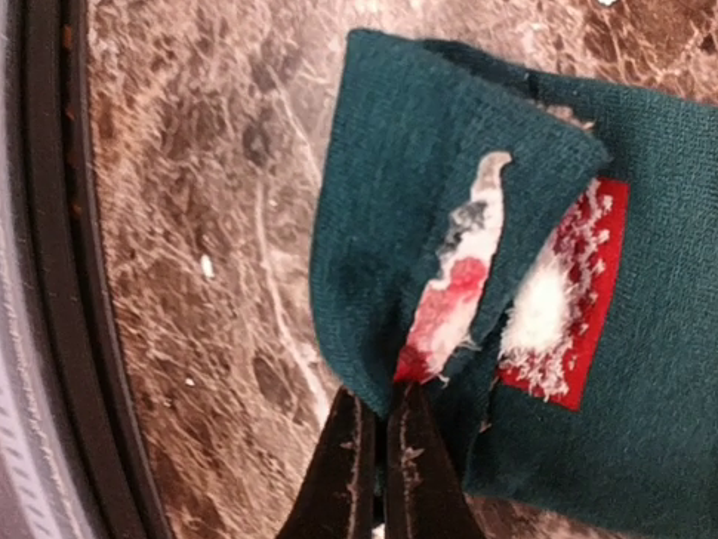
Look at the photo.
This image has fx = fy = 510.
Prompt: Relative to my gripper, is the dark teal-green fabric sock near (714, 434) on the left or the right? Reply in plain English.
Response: Confirmed: right.

